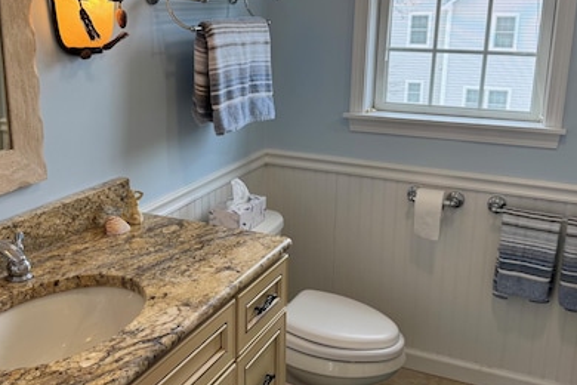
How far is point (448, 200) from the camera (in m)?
2.52
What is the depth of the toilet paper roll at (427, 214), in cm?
252.3
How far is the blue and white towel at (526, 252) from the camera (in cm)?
237.7
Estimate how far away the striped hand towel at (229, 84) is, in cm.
213.9
